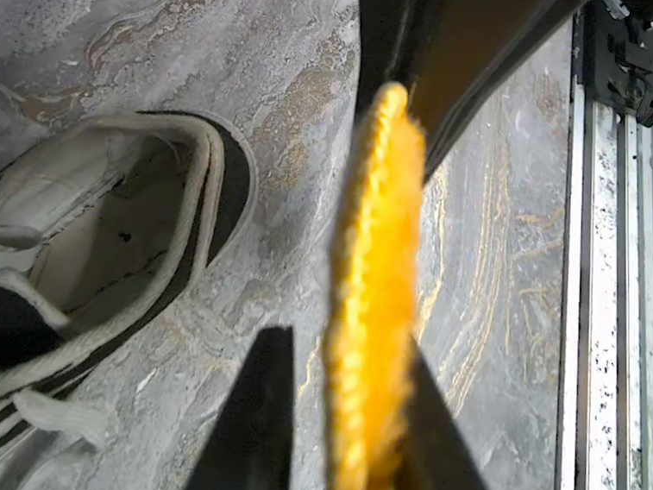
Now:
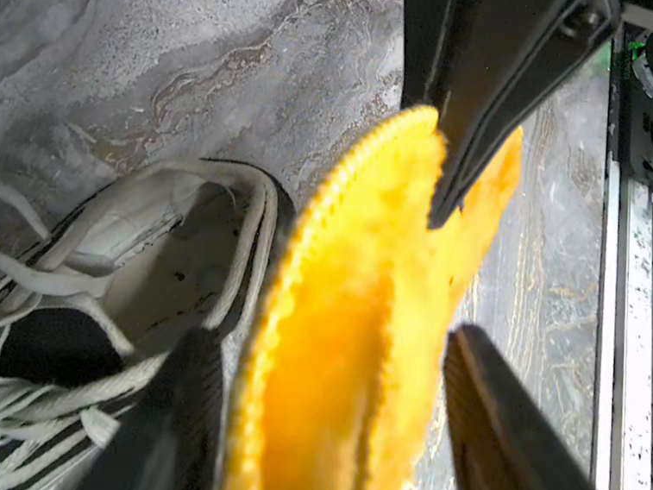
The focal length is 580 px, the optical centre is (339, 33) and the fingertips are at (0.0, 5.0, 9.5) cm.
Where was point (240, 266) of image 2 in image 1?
[186, 223]
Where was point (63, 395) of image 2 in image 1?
out of view
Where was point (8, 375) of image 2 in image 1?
out of view
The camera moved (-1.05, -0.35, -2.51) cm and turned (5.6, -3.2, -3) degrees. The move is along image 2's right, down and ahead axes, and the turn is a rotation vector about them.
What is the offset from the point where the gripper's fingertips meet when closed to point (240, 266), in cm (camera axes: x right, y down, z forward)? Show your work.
Match in image 1: (186, 223)
Lens distortion: small
With the camera's turn undone = (186, 223) rotated by (-5.6, 3.2, 3) degrees = (204, 277)
Shift in x = 204 - 240 = -36 px
Pixels from centre = 204 - 339 = -135 px
Depth = (focal length * move right - pixels from centre * move ahead) / shift = (580 * (-1.05) - (-135) * (-2.51)) / (-36) = (-609 - 338.85) / (-36) = -947.85 / (-36) = 26.3 cm
Right of the camera ≈ -4.5 cm
Down from the camera ≈ 9.9 cm
Offset = (right, down, depth) - fingertips = (-4.5, 9.9, 26.3) - (0.0, 5.0, 9.5) = (-4.5, 4.9, 16.8) cm
Between the fingers? no
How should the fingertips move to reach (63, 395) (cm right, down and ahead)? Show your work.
Match in image 1: out of view, so can't triangulate
Estimated depth ≈ 21.6 cm
Right of the camera ≈ -10.3 cm
Down from the camera ≈ 12.7 cm
Offset = (right, down, depth) - fingertips = (-10.3, 12.7, 21.6) - (0.0, 5.0, 9.5) = (-10.3, 7.7, 12.1) cm
Between the fingers? no
